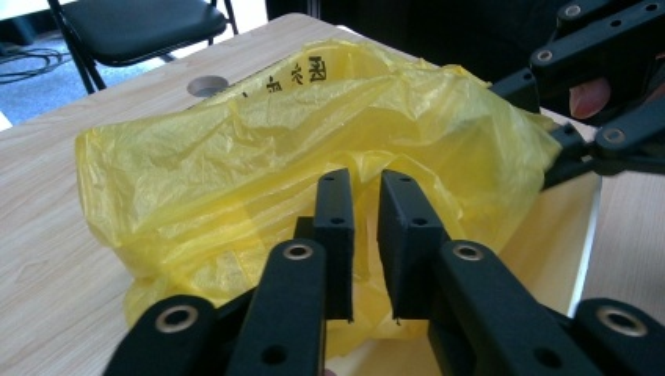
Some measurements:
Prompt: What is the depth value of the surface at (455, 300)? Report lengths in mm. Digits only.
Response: 62

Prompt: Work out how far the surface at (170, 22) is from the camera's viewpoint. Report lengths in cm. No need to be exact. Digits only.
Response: 90

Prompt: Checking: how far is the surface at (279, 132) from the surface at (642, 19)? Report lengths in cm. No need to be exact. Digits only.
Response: 14

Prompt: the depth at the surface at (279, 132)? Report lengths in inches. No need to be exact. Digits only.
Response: 5

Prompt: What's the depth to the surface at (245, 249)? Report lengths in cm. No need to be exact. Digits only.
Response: 12

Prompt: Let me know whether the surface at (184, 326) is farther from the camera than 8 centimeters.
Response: No.

